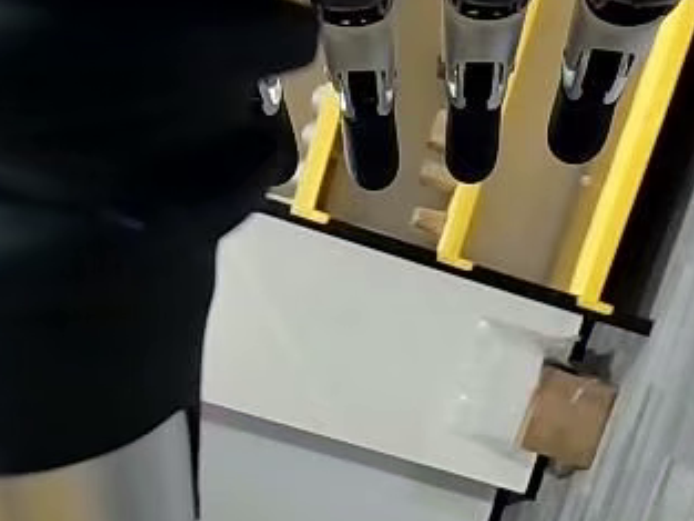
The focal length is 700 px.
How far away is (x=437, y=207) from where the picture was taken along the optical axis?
1.36 m

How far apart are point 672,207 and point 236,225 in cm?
147.9

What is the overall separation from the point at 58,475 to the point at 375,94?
0.11 metres

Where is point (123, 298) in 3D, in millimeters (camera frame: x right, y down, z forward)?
(-21, 4, 71)

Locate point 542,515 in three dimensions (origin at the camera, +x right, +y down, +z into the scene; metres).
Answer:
(0.459, 0.602, 1.583)

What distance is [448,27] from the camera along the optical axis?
146 millimetres

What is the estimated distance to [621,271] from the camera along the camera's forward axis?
1448 mm

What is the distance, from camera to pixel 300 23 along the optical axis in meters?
0.07

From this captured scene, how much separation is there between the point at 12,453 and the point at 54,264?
0.077ft

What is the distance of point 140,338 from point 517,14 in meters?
0.10

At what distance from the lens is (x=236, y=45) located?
6.6 cm

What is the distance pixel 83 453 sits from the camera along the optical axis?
7.8 centimetres

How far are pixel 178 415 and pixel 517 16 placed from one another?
0.333 feet

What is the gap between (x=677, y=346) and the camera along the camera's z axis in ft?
3.94

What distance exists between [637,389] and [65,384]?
1.39 metres

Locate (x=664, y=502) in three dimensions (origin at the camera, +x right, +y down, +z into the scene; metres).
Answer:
(0.530, 0.406, 1.102)

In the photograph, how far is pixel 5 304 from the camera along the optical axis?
0.07 metres

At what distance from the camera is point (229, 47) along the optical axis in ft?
0.22
